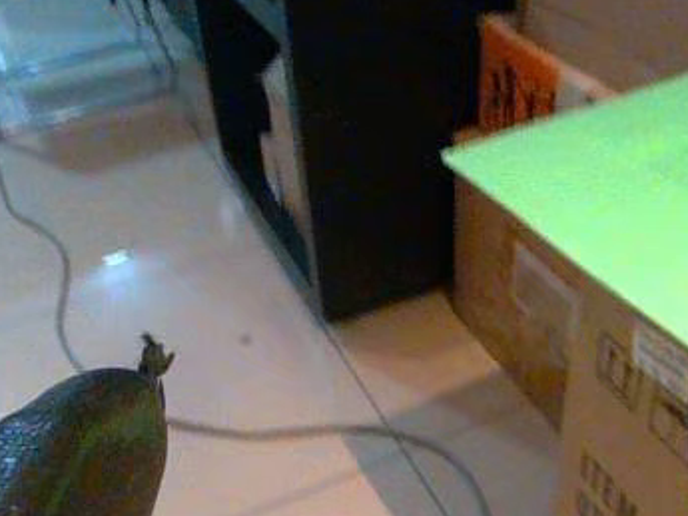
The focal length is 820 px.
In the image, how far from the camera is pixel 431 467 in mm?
962

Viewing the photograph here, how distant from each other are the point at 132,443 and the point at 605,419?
573 mm

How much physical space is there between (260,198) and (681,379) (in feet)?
2.940

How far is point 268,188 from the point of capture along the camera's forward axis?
1323 mm

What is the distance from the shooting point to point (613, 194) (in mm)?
473

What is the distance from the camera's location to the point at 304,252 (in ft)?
3.838

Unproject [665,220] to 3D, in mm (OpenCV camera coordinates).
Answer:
(178, -20, 446)

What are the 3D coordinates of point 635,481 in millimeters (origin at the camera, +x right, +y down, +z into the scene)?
(220, 168, 590)

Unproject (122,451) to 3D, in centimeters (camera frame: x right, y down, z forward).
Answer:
(-2.3, 2.0, 8.4)

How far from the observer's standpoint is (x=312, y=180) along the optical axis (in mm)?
1002

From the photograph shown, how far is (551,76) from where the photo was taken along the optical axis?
33.91 inches

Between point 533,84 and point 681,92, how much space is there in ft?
1.088

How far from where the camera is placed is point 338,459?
3.215 feet

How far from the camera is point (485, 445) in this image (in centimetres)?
98.2

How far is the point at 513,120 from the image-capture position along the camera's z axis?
0.947 metres
